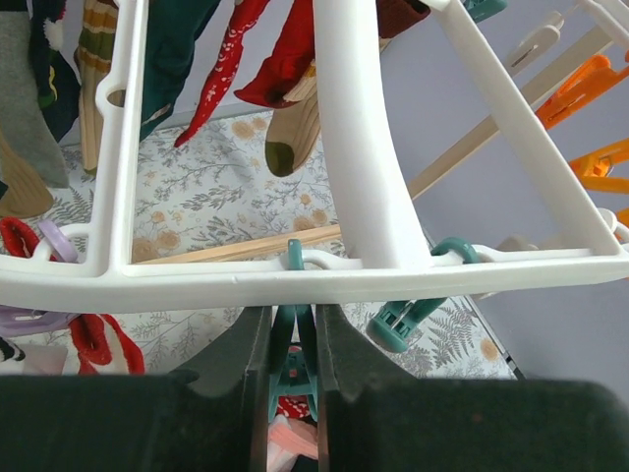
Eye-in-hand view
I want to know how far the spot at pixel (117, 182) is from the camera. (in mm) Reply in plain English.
The camera depth at the spot at pixel (117, 182) is 116 millimeters.
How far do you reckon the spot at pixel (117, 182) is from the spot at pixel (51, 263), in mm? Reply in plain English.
Going straight from the spot at pixel (117, 182) to the spot at pixel (51, 263) covers 28 millimeters.
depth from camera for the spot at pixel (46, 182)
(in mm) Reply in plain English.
The spot at pixel (46, 182) lies at roughly 441 millimeters from the camera.
